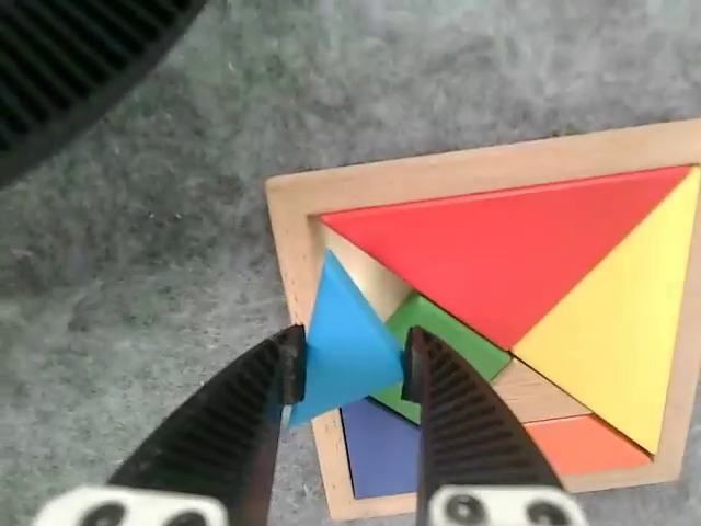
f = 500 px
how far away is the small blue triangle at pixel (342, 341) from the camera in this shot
about 4.6 inches

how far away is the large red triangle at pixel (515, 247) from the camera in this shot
about 5.3 inches

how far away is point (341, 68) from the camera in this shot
about 4.9 inches

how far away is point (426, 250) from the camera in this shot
about 5.3 inches

